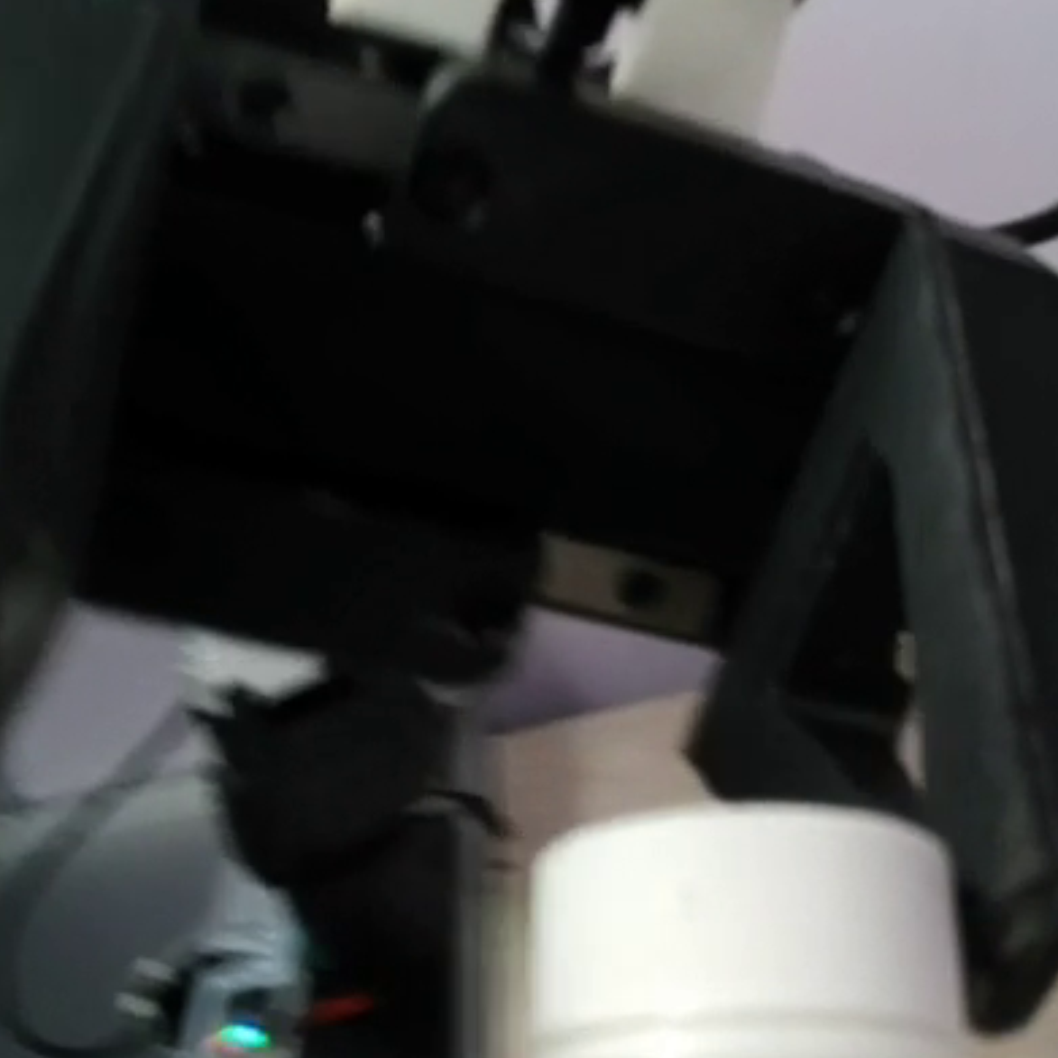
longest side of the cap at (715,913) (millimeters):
26
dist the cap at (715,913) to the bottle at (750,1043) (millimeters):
8
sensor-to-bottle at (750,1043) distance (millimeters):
72
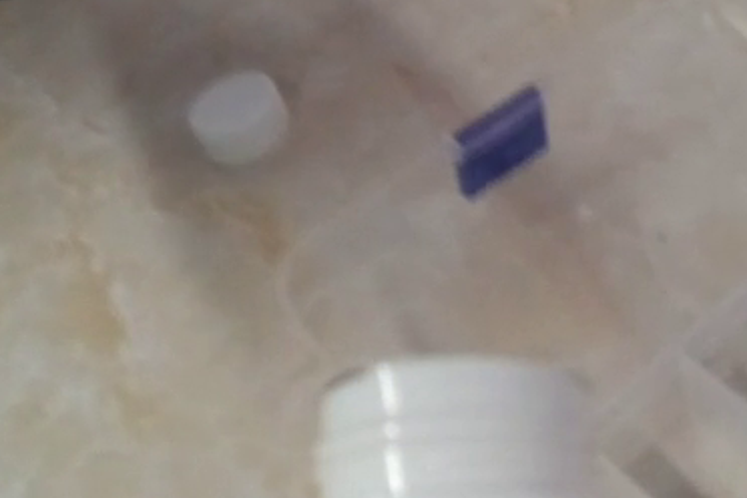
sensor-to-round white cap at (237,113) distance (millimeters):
298
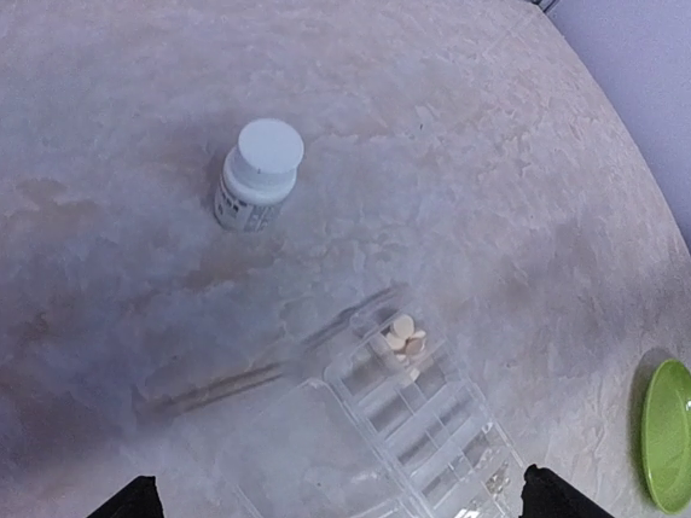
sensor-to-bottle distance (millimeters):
166
